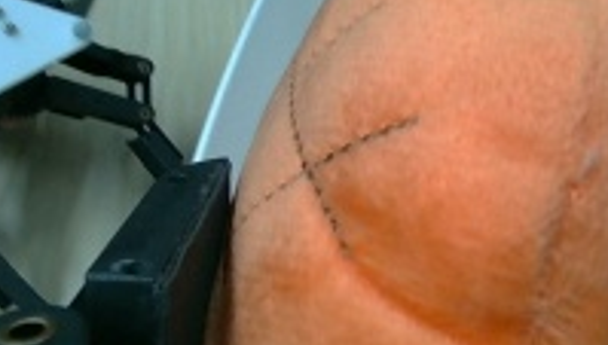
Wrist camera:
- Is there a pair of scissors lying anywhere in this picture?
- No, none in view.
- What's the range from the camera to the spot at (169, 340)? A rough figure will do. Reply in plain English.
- The distance between the lens and the spot at (169, 340) is 7 cm.
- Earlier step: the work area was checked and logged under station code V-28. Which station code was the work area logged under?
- The work area was logged under station code V-28.
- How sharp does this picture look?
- The picture is rather soft and low in resolution, with little fine detail.
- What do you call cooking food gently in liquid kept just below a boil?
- Simmering.
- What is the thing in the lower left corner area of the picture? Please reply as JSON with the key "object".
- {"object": "black block-shaped part, probably part of the gripper"}
